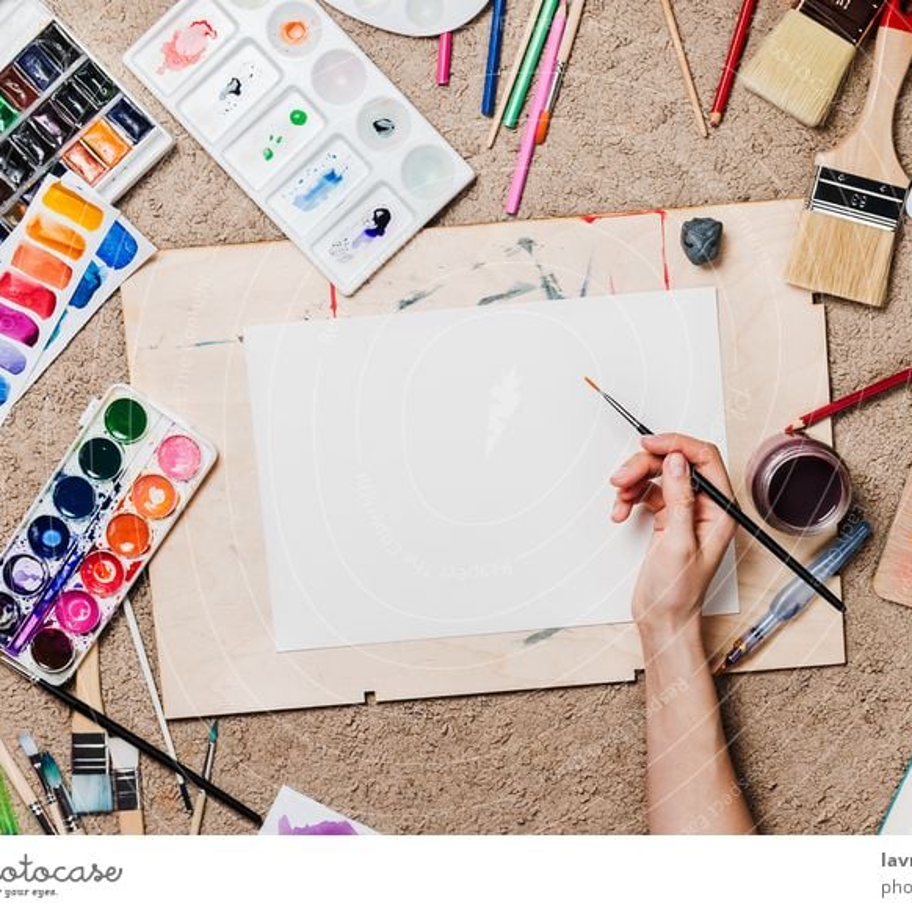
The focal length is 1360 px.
The maximum extent of the thin paintbrush at (735, 513) is roughly 21 centimeters.
In camera coordinates, the cup of paint water has a depth of 82 centimeters.
Size-wise, of the open watercolor palette at (90, 535) and the blank white page at (466, 463), the bigger one is the blank white page.
